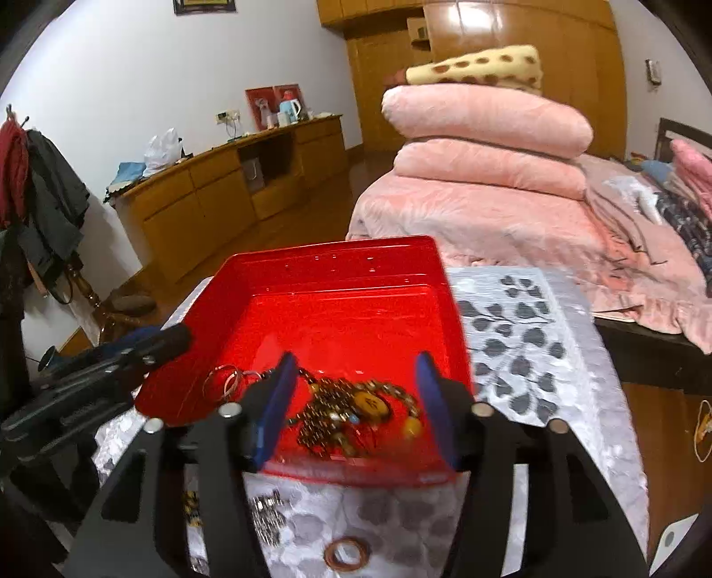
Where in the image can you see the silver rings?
[229, 382]

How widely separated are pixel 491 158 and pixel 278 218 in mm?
1555

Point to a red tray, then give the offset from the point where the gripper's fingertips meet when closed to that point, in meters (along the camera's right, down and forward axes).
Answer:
(329, 253), offset (-0.031, -0.079, 0.174)

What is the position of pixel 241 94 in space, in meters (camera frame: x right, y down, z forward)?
(-0.998, -1.711, 1.756)

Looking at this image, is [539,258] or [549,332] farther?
[539,258]

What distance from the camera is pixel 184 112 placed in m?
1.382

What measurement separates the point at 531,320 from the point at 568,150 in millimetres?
656

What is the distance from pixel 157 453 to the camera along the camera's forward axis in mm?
50

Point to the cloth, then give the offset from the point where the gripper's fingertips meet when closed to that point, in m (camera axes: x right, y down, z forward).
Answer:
(525, 338), offset (0.166, 0.009, 0.102)

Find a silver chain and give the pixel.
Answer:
(267, 511)

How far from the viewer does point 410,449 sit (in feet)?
0.563

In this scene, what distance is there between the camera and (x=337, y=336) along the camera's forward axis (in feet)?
0.917

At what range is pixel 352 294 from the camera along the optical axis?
326mm

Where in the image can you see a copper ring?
[347,554]

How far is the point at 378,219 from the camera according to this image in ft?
2.275

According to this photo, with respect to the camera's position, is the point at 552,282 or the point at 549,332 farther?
the point at 552,282

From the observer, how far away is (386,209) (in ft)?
2.229

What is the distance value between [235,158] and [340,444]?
5.885 feet

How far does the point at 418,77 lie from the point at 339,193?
60.95 inches

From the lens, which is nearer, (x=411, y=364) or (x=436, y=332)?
(x=411, y=364)

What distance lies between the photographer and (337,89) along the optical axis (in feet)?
9.235

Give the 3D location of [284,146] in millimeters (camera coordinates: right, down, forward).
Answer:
(-592, -1184, 1942)
